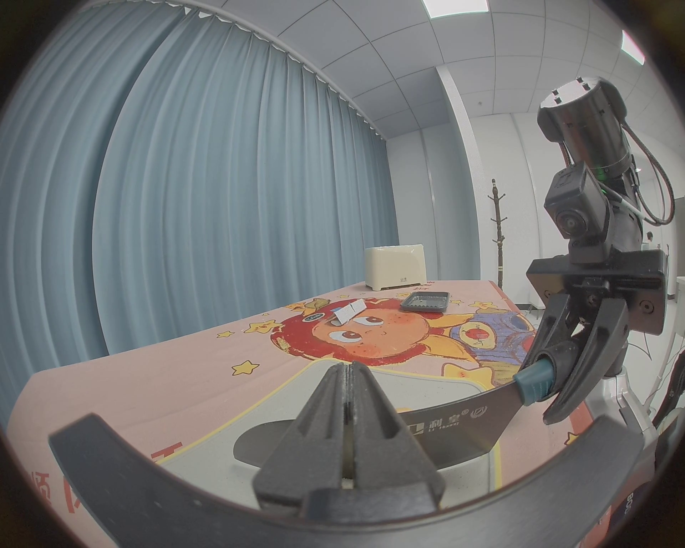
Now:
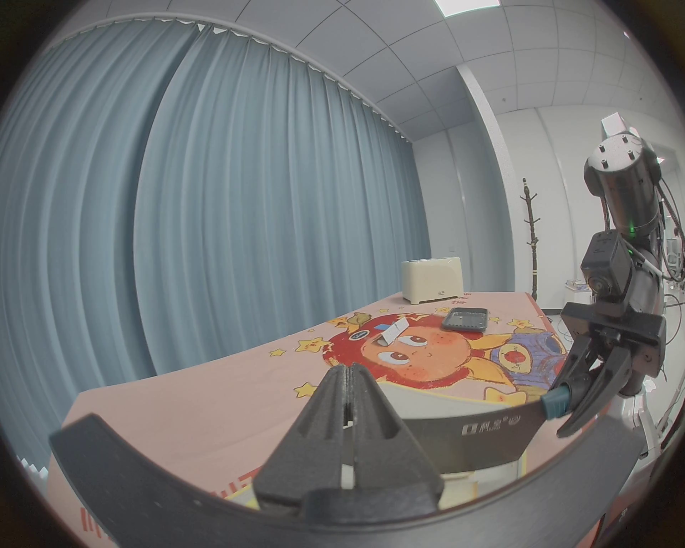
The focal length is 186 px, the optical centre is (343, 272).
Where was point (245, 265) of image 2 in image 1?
[206, 251]
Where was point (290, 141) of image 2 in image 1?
[261, 128]
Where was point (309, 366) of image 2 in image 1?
[255, 346]
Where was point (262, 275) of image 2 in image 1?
[223, 263]
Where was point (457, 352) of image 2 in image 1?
[414, 330]
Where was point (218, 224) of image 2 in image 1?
[179, 208]
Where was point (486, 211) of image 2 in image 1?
[454, 209]
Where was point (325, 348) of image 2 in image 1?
[276, 329]
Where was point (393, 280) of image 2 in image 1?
[360, 273]
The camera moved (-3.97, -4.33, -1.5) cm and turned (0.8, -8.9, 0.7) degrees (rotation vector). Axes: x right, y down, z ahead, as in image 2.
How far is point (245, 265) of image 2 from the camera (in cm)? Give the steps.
Match in image 1: (206, 251)
Lens distortion: too large to triangulate
Depth by eye: about 87.3 cm
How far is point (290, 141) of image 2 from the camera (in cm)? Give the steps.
Match in image 1: (261, 128)
Lens distortion: too large to triangulate
Depth by eye: about 104.1 cm
